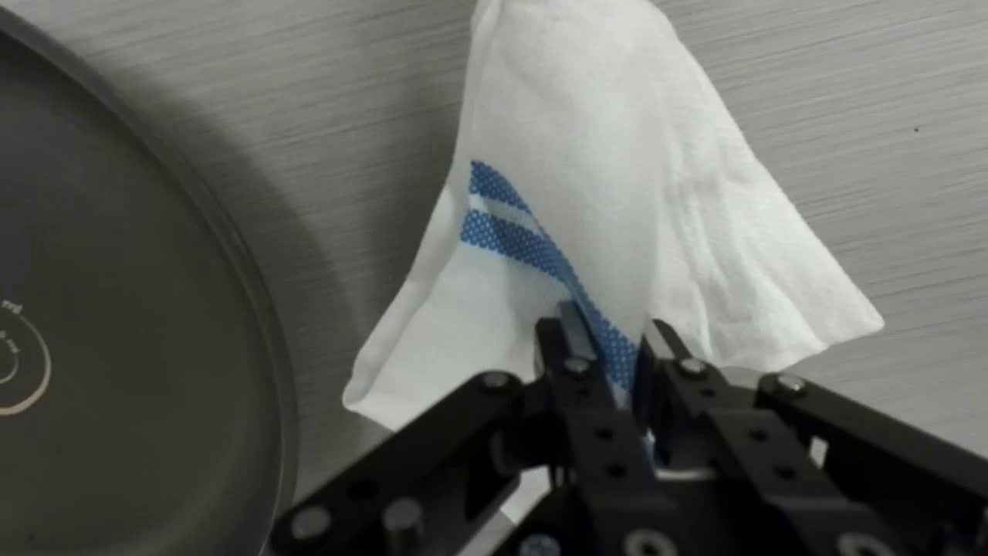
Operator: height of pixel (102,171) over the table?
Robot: Its height is 0.000 meters.
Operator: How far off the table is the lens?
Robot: The camera is at 0.239 meters.
